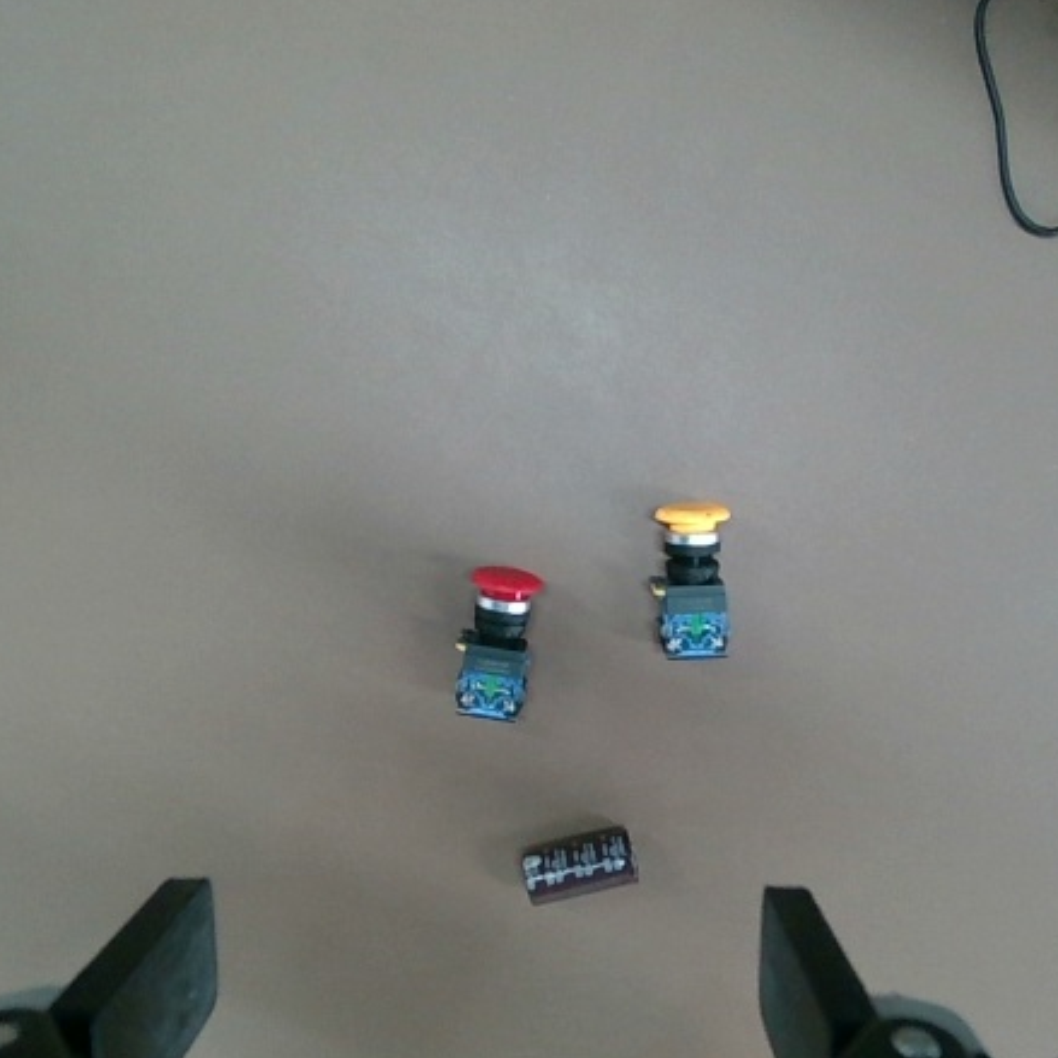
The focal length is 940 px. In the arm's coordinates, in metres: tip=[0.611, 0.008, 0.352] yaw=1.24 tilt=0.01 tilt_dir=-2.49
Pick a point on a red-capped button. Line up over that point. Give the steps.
Red-capped button: at (507, 584)
Spot straight below the gripper: (536, 606)
Error right in the image ≈ -0.014 m
Error up in the image ≈ 0.016 m
Image right, in the arm's axes = (cos(yaw), sin(yaw)) = (cos(1.24), sin(1.24)) = (0.325, 0.946)
Image up, in the arm's axes = (-sin(yaw), cos(yaw)) = (-0.946, 0.325)
Move = error right · image right + error up · image up = -0.014 · (0.325, 0.946) + 0.016 · (-0.946, 0.325) = (-0.020, -0.008) m
Goal = tip + move = (0.611, 0.008) + (-0.020, -0.008) = (0.591, 0.000) m
Length of the move = √((-0.020)² + (-0.008)²) = 0.022 m
Lined up already (within 0.02 m)? 0.022 ≥ 0.02, so no
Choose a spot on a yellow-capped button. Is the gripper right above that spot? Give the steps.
Yellow-capped button: at (683, 516)
Spot straight below the gripper: (536, 606)
Error right in the image ≈ 0.078 m
Error up in the image ≈ 0.050 m
Image right, in the arm's axes = (cos(yaw), sin(yaw)) = (cos(1.24), sin(1.24)) = (0.325, 0.946)
Image up, in the arm's axes = (-sin(yaw), cos(yaw)) = (-0.946, 0.325)
Move = error right · image right + error up · image up = 0.078 · (0.325, 0.946) + 0.050 · (-0.946, 0.325) = (-0.022, 0.090) m
Goal = tip + move = (0.611, 0.008) + (-0.022, 0.090) = (0.589, 0.098) m
Length of the move = √((-0.022)² + 0.090²) = 0.093 m
Lined up (within 0.02 m)? 0.093 ≥ 0.02, so no
